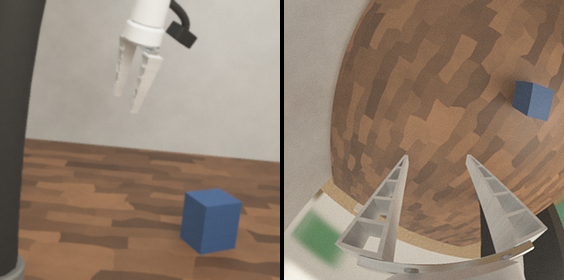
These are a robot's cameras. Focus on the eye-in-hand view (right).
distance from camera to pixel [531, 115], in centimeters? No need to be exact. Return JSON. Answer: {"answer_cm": 17}
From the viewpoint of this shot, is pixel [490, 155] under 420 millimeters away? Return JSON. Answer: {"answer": true}
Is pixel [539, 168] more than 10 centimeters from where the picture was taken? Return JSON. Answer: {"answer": true}
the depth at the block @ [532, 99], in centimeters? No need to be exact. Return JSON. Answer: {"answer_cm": 15}
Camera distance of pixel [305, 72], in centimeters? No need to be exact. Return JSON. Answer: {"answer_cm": 20}
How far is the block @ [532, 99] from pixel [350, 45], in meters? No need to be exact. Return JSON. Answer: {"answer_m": 0.45}
